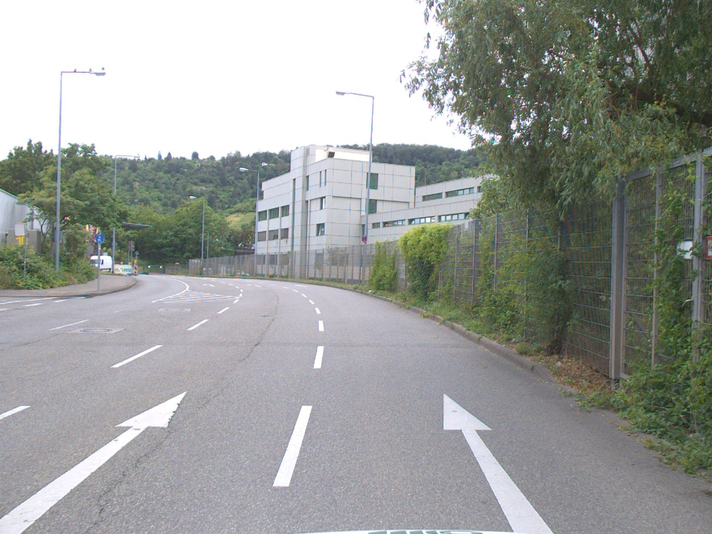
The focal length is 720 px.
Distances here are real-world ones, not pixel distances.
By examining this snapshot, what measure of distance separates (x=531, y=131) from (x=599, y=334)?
3.24m

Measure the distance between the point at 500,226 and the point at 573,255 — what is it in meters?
4.87

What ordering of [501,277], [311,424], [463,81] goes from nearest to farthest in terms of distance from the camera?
[311,424] → [463,81] → [501,277]

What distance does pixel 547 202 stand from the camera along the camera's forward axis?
12116 millimetres

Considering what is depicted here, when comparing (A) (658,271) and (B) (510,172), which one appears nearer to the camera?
(A) (658,271)

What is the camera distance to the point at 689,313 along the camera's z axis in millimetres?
7285

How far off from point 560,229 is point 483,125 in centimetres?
205

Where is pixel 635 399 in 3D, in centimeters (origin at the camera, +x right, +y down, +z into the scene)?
(298, 135, 759)

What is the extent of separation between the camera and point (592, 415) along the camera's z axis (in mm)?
7435

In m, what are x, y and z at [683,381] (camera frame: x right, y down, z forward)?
(3.38, 1.13, 7.34)

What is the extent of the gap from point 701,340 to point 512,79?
4624 millimetres

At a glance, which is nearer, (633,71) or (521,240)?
(633,71)

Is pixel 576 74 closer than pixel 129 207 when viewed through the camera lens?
Yes

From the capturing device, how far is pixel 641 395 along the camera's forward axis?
7599 mm

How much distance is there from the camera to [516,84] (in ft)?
33.5

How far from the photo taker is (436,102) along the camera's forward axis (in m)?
11.1

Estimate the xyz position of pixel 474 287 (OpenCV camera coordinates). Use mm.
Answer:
(3073, 493, 18572)

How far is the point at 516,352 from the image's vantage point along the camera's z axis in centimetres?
1201

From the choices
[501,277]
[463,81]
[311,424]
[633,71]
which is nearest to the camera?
[311,424]

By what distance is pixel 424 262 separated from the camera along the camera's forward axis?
2614 centimetres

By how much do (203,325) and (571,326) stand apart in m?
10.4

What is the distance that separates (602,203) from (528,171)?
5.41 feet

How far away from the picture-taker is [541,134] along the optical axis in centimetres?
1041
